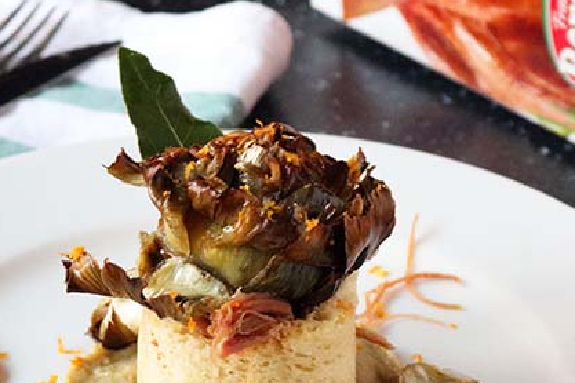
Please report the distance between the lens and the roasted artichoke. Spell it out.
Sixty-eight centimetres.
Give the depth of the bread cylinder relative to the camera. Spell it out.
Seventy-two centimetres.
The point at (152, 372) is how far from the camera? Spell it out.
Seventy-three centimetres.
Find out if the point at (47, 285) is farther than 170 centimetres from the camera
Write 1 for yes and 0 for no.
0
